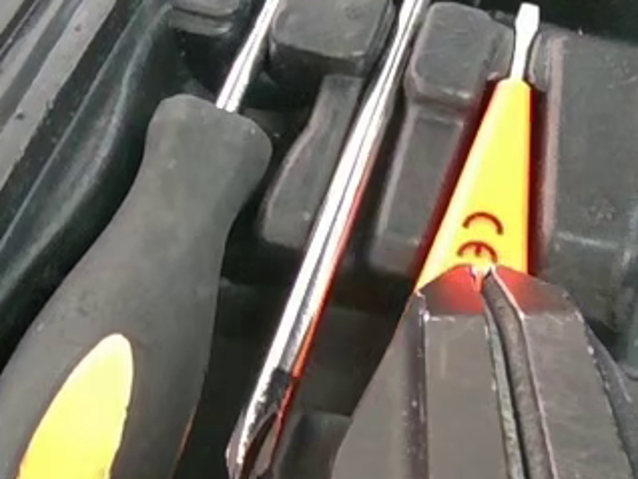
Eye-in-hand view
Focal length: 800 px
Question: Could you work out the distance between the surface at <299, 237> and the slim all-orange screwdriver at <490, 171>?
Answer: About 2.9 cm, straight-line.

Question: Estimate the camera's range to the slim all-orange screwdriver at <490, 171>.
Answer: About 11.5 cm.

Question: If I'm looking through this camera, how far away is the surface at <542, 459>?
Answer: About 6.0 cm from the camera.

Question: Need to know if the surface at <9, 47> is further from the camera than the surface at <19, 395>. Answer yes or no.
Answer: Yes.

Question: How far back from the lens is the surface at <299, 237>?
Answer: I'd say 11.5 cm.

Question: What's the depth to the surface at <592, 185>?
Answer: 11.4 cm from the camera.

